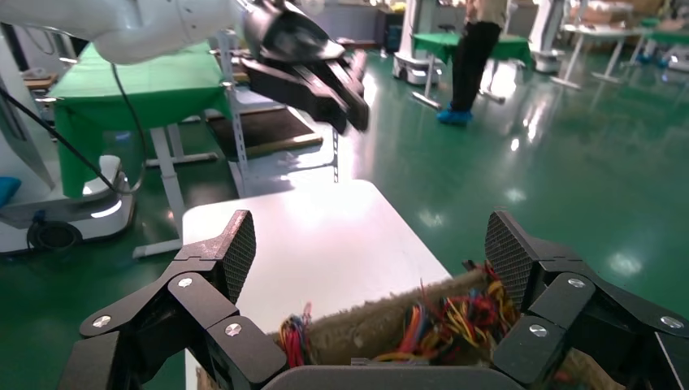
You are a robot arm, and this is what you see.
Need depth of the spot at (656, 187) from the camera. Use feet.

7.6

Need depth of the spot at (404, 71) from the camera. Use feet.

13.1

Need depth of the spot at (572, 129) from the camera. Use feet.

9.8

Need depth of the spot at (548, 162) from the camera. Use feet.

8.3

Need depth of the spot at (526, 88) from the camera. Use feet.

12.6

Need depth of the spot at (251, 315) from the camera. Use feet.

2.3

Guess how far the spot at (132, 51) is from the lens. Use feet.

1.8

